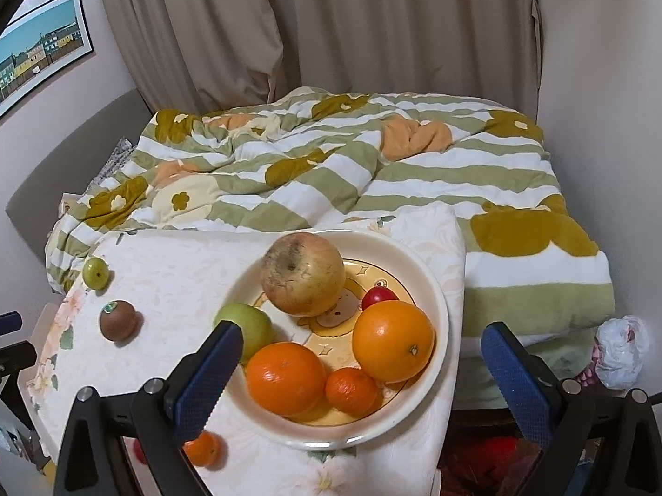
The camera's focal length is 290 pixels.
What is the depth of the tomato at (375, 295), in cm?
24.3
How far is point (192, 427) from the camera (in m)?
0.060
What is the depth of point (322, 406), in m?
0.192
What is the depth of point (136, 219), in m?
0.765
